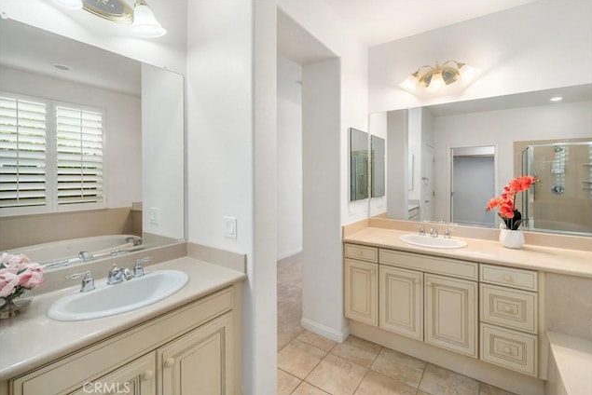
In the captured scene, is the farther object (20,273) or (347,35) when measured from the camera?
(347,35)

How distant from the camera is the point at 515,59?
2.03 metres

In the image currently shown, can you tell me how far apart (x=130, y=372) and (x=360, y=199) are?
206 centimetres

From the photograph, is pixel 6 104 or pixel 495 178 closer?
pixel 6 104

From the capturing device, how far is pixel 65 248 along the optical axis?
1.30m

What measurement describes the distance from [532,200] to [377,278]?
133 cm

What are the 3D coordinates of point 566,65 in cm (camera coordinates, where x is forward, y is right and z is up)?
(186, 196, 95)

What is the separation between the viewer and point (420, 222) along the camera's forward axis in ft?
8.07

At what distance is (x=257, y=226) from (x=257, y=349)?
0.69 metres

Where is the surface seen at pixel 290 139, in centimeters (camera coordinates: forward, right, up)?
(470, -10, 106)

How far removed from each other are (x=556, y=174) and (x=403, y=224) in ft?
3.81

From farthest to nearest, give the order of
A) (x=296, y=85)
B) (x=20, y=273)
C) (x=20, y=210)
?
1. (x=296, y=85)
2. (x=20, y=210)
3. (x=20, y=273)

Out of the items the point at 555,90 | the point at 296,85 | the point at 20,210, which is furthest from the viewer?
the point at 296,85

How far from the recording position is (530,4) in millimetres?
1953

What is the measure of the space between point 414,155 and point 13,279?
277 centimetres

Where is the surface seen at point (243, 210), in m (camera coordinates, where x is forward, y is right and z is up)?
(1.43, -0.29, -0.07)

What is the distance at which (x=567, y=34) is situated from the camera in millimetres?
1858

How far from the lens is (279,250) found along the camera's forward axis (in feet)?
14.9

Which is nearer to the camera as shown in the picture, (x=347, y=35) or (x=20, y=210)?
(x=20, y=210)

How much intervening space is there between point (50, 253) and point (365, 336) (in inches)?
90.0

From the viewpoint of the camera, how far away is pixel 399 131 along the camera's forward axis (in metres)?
2.54

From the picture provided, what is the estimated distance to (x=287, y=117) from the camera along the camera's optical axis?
4568 mm

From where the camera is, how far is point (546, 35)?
1.92m
